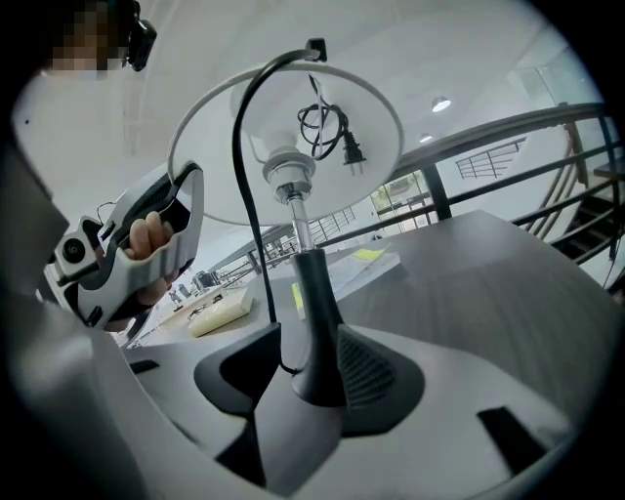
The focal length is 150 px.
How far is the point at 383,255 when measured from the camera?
0.356 metres

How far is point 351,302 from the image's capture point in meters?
0.280

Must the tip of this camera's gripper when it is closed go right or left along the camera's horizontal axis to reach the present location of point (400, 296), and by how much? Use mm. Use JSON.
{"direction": "right", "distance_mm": 157}

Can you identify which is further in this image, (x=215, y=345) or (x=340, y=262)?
(x=340, y=262)

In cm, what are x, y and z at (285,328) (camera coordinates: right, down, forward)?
(-5.8, 16.7, 28.6)

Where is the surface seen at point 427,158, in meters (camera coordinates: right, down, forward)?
(0.451, -0.359, 0.443)

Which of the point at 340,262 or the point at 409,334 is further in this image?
the point at 340,262

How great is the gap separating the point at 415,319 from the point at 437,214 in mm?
556

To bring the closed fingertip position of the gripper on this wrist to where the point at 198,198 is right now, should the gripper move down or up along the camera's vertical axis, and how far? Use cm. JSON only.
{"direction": "up", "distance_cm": 9.3}

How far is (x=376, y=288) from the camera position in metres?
0.282

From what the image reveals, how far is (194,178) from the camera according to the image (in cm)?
8.8

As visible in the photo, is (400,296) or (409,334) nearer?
(409,334)

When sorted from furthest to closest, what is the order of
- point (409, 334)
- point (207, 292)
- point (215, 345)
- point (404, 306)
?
point (207, 292)
point (215, 345)
point (404, 306)
point (409, 334)

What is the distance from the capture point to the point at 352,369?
7.1 cm

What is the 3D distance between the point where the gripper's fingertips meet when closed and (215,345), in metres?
0.387

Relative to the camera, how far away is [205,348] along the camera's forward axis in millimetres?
312

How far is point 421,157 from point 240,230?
4.605 meters

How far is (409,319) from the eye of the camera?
0.172 meters

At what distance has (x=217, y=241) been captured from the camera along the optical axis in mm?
3979

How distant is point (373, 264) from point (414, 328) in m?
0.193

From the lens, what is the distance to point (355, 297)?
287 mm

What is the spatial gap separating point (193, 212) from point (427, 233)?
54.3 cm

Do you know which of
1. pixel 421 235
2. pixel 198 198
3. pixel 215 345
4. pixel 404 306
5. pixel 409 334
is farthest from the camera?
pixel 421 235

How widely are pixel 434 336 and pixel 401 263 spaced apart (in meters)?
0.217

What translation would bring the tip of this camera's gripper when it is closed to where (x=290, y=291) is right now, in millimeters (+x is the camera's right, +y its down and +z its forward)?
(-68, 87, 368)

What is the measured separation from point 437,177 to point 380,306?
58.1 cm

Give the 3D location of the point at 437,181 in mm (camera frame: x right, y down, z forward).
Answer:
(496, -271, 453)
